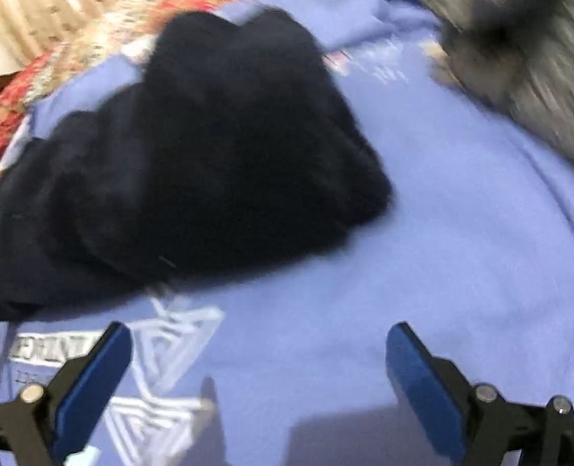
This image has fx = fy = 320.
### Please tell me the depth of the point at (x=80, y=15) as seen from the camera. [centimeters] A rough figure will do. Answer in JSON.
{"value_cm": 92}

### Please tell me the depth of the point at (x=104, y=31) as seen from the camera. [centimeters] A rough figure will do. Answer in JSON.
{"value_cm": 56}

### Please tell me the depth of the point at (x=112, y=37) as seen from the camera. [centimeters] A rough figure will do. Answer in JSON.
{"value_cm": 54}

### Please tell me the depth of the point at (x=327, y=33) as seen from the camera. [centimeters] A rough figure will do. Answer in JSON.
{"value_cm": 36}

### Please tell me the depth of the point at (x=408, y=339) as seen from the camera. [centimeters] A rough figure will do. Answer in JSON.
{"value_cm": 10}

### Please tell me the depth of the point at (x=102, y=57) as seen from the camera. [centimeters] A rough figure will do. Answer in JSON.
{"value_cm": 52}

